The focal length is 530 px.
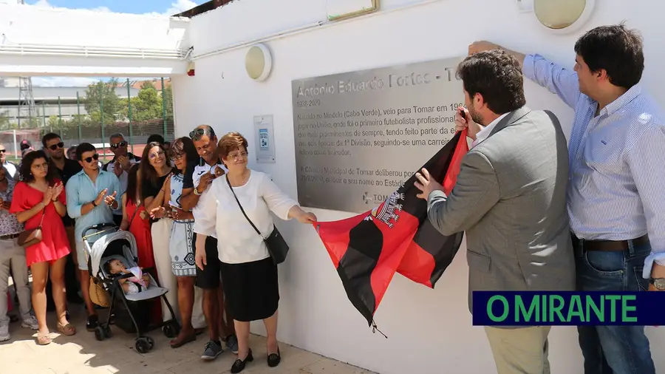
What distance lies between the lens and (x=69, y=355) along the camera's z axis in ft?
15.4

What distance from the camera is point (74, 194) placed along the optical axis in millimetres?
4969

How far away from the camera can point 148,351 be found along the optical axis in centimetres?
466

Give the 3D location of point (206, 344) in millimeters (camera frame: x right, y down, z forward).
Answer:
(-1115, 1389, 4723)

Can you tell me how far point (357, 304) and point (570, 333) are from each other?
1170 millimetres

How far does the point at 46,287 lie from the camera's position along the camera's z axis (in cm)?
586

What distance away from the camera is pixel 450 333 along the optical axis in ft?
11.1

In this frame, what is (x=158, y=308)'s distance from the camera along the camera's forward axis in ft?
17.1

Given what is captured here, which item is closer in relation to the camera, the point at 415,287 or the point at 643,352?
the point at 643,352

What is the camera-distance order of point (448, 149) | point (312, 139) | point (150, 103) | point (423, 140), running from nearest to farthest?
point (448, 149) → point (423, 140) → point (312, 139) → point (150, 103)

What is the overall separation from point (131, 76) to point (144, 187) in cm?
138

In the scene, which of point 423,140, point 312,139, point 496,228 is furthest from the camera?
point 312,139

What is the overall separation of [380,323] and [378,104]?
5.07 ft

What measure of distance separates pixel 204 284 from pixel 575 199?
3.10m

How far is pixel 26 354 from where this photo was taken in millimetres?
4762

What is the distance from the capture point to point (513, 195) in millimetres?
2088

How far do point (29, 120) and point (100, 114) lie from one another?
34.9ft

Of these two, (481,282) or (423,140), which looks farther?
(423,140)

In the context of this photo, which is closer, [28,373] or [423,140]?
[423,140]

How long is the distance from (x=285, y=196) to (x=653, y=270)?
2453 millimetres

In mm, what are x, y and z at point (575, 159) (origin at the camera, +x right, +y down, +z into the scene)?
(1066, -122, 2344)

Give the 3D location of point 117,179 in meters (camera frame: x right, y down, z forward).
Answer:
(-2.15, -0.08, 5.36)

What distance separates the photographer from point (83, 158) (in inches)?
199
